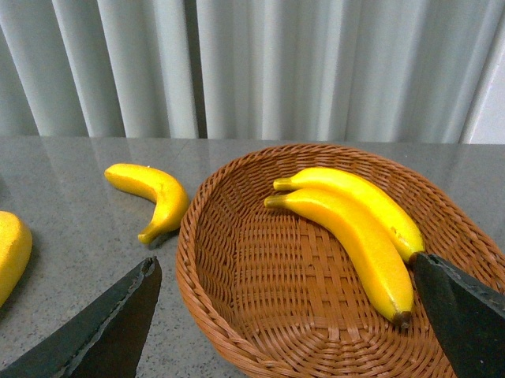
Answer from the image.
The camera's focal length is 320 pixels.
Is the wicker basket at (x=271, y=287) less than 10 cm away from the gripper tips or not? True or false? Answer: false
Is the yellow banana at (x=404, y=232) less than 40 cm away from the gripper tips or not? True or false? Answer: true
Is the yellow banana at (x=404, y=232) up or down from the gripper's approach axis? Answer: down
